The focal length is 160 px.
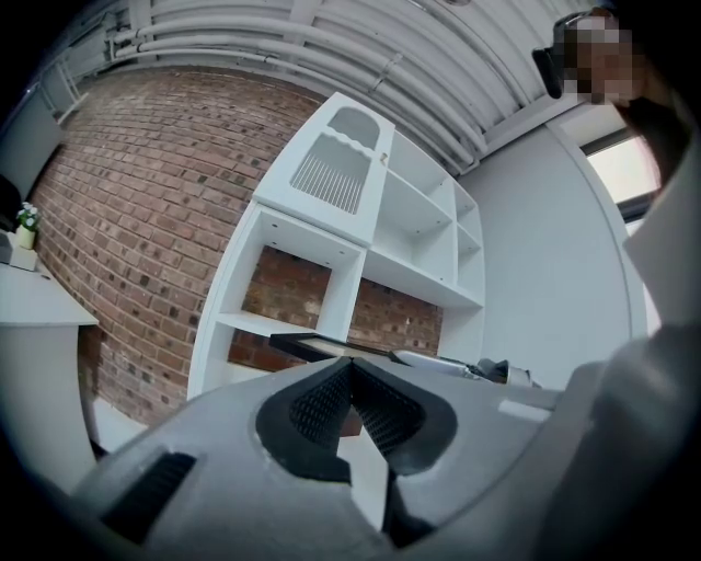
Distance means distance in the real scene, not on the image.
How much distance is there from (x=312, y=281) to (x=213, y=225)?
452 millimetres

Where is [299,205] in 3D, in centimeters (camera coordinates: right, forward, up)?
(-11.4, 33.7, 16.0)

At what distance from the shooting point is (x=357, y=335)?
699 millimetres

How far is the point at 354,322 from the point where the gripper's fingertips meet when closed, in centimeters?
60.7

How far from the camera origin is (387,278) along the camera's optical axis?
0.62 metres

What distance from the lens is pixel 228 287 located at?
278 millimetres

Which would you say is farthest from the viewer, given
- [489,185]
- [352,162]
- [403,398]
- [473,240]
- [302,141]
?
[489,185]

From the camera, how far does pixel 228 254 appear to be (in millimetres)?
277

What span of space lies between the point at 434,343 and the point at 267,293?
0.94m

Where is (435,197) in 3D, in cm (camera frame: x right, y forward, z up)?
(45.4, 78.7, 43.6)

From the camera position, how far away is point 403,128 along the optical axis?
105.2 cm

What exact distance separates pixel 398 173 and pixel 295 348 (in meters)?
0.94

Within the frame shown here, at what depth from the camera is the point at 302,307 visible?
616mm

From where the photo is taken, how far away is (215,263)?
49.7cm

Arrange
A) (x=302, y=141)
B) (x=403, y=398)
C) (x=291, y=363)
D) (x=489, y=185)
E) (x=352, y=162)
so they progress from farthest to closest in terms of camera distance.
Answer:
1. (x=489, y=185)
2. (x=291, y=363)
3. (x=352, y=162)
4. (x=302, y=141)
5. (x=403, y=398)

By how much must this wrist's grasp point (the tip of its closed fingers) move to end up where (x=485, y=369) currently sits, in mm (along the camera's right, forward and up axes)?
(135, 24, -44)

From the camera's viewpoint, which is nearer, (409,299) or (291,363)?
(291,363)

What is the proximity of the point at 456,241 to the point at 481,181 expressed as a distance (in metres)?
1.14

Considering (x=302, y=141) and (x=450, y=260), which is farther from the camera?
(x=450, y=260)

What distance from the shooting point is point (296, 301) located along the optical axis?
0.61m

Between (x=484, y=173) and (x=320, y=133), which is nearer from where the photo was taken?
(x=320, y=133)

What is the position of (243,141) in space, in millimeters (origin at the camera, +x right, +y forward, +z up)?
(-522, 580, 663)

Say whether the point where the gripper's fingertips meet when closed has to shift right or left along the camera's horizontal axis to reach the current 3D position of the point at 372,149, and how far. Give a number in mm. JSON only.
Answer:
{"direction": "right", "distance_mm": 65}

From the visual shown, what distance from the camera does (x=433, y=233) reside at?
734mm

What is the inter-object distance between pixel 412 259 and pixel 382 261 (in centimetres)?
40.3

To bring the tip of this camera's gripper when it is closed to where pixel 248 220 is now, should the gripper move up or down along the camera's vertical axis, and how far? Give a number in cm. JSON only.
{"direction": "up", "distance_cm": 17.3}

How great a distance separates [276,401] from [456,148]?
1.67 m
